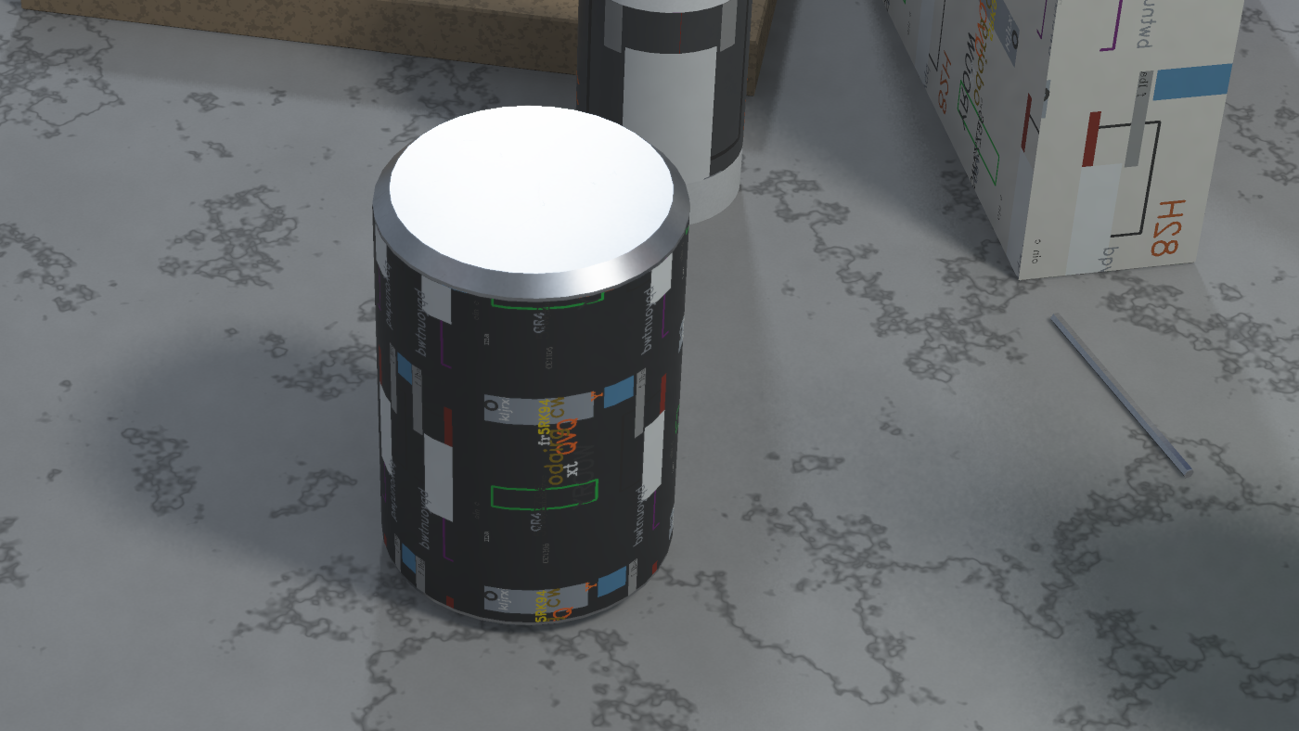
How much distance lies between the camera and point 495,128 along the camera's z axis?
0.726 meters

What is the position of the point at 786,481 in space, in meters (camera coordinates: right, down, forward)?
(0.036, 0.030, 0.798)

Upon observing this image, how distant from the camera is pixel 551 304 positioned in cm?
68.4

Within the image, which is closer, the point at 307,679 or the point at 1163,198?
the point at 307,679

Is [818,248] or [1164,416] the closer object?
[1164,416]

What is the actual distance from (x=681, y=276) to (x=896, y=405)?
130 mm

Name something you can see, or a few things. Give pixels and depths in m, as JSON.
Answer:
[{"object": "can", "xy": [529, 361], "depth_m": 0.694}]

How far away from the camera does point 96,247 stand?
0.865 meters

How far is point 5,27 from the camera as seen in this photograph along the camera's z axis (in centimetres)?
95.0

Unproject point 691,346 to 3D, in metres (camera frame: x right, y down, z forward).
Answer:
(0.012, -0.005, 0.840)

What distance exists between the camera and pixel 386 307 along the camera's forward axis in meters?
0.710

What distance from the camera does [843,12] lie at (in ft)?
3.193

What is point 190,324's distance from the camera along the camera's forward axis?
84.0 cm

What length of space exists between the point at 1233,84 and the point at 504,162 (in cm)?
32.1

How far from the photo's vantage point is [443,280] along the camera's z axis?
0.686 meters

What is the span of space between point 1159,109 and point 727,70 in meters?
0.120

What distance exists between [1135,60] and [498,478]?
0.227m

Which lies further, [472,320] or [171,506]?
[171,506]
